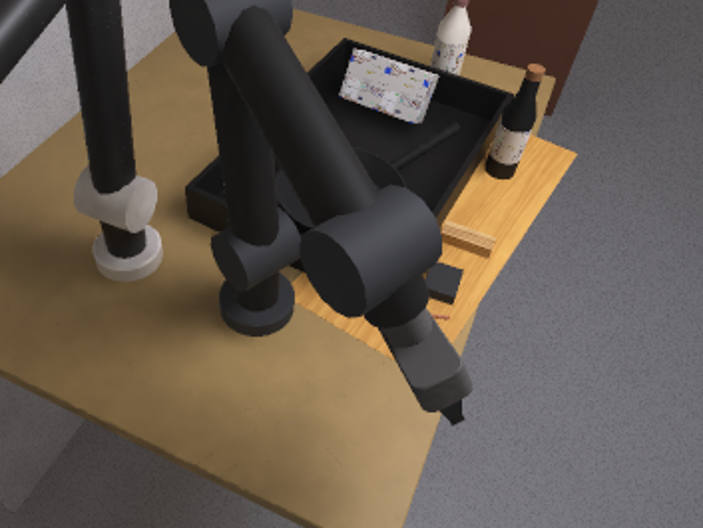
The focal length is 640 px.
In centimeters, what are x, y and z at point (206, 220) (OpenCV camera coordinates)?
(-25.9, -7.8, 112.0)

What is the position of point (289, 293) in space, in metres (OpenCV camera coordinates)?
(-0.098, 0.047, 1.009)

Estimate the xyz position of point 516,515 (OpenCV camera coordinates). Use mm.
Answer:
(442, 677, 1798)

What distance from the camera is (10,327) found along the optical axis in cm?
94.9

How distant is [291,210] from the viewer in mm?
1172

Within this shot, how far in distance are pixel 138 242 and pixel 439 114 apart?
73.3cm

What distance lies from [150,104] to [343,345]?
2.379 feet

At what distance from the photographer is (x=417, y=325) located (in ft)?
2.107

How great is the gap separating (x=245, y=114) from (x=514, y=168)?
707mm

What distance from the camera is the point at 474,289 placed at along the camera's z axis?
110.2 cm

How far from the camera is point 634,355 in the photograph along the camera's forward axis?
2.197m

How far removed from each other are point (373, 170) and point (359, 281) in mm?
715

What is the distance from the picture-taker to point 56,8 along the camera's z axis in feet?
2.157

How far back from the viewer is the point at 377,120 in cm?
138.3

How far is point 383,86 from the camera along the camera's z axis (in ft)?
4.399

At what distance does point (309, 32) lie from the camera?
1.605 metres

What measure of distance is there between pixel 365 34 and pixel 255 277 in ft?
3.172
